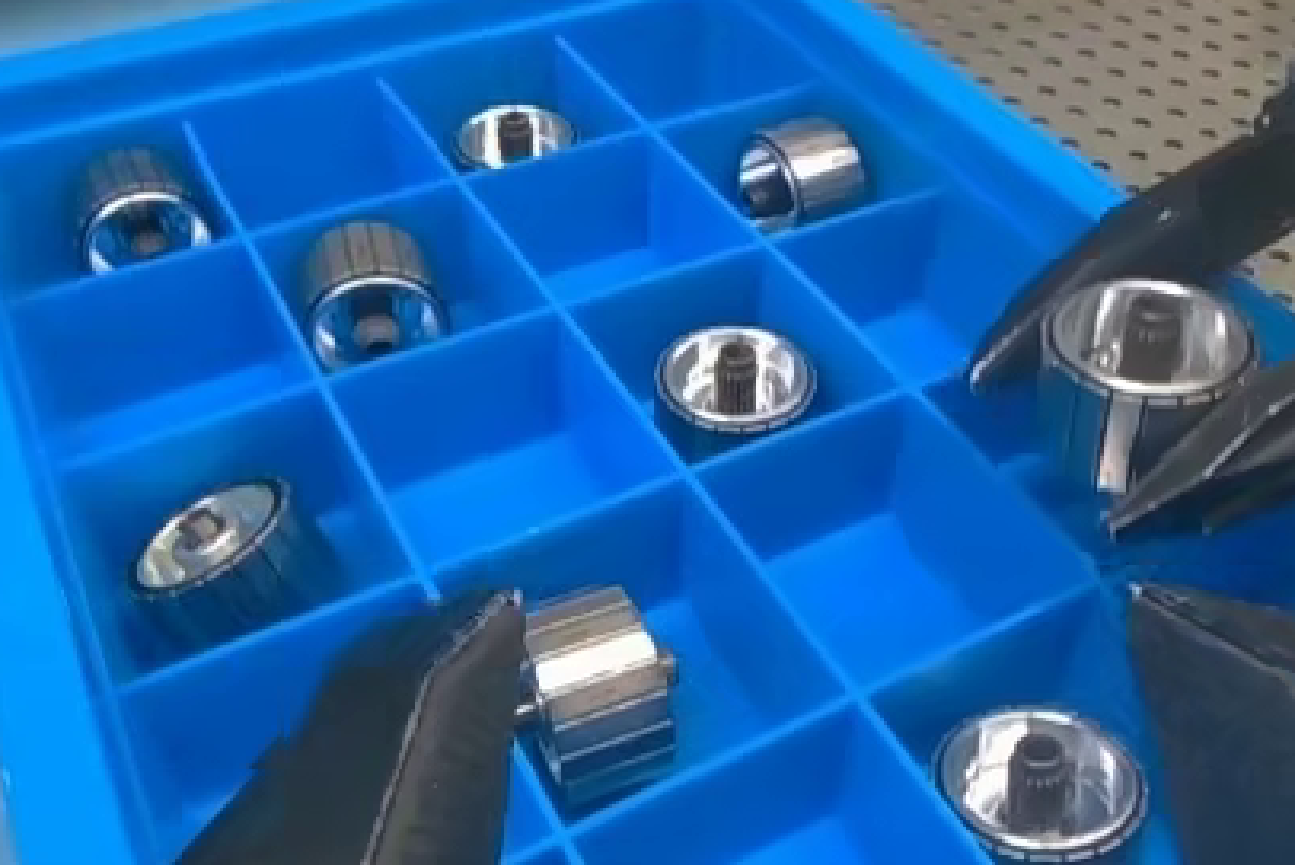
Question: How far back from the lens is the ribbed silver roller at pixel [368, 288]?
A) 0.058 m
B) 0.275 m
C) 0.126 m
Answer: B) 0.275 m

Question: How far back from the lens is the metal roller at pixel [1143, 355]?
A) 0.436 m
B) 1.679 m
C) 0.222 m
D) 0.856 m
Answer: C) 0.222 m

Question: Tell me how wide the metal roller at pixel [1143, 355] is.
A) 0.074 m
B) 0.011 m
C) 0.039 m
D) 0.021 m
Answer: C) 0.039 m

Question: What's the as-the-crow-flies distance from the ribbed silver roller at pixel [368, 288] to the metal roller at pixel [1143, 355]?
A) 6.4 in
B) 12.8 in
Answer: A) 6.4 in

